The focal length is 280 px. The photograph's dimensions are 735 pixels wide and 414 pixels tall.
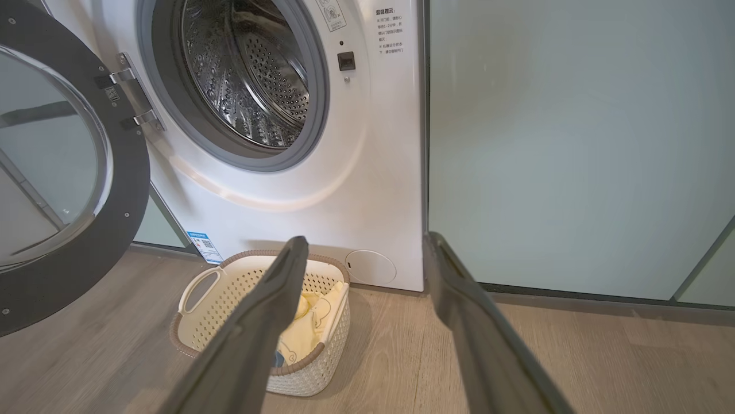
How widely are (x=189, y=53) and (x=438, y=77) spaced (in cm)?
47.2

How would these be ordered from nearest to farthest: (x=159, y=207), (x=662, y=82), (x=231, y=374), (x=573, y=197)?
1. (x=231, y=374)
2. (x=662, y=82)
3. (x=573, y=197)
4. (x=159, y=207)

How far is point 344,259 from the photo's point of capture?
0.608 metres

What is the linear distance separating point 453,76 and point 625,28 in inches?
6.87

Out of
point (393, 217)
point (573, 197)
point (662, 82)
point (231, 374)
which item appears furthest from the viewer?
point (393, 217)

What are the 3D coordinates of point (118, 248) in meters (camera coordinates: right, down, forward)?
(-0.462, 0.080, 0.510)

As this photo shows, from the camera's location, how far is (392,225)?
0.514m

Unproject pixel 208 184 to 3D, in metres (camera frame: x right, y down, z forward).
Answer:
(-0.333, -0.044, 0.590)

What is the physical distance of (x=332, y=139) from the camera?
45.9 centimetres

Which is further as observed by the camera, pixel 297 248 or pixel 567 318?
pixel 567 318

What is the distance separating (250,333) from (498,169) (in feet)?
1.315

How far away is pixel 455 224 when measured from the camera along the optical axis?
0.477 m

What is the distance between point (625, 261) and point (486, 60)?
1.292ft

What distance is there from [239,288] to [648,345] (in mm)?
805

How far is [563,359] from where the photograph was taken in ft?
1.614

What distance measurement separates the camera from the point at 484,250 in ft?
1.628

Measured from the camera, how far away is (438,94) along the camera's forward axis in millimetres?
361

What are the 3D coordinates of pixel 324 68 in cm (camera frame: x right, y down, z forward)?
(-5.9, -19.4, 39.6)

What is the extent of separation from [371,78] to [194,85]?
396 mm

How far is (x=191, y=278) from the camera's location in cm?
78.9

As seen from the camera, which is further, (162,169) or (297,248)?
(162,169)

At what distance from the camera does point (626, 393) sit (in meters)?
0.433

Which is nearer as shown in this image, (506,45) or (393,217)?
(506,45)
